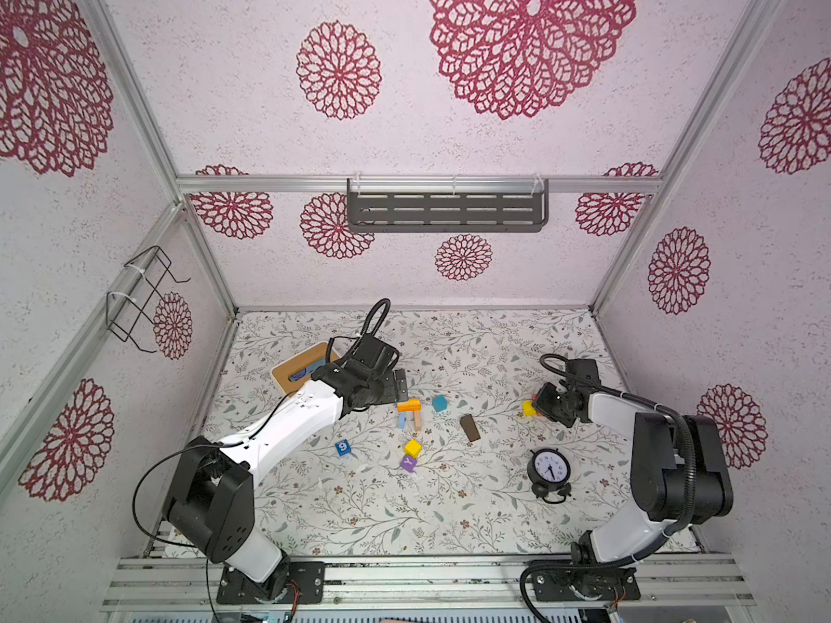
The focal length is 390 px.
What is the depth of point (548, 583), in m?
0.75
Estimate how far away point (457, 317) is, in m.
1.23
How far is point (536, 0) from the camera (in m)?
0.70
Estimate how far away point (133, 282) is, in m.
0.78
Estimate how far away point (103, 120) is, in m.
0.74
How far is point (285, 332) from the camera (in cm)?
117.9
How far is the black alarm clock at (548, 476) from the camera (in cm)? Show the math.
Actual size ≈ 9.0 cm
Edge pixels: (528, 477), (569, 475)
Size in the image = sqrt((569 - 528)^2 + (477 - 475)^2) = 41 px
Depth = focal length * actual size / size in the image = 390 * 9.0 / 41 = 85.6 cm
